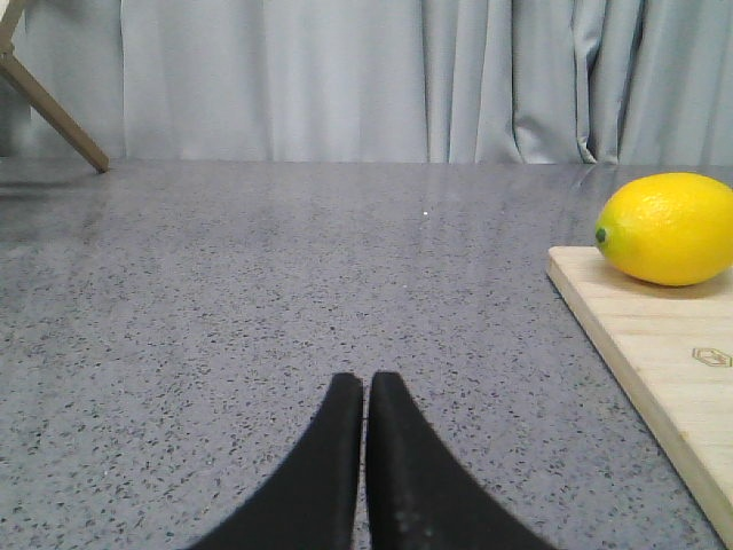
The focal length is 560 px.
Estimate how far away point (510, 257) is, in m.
0.422
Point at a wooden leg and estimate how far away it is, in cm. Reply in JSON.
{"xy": [52, 112], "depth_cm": 53.8}
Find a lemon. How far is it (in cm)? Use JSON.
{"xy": [670, 229], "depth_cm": 30.0}
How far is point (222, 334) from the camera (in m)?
0.315
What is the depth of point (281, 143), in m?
0.703
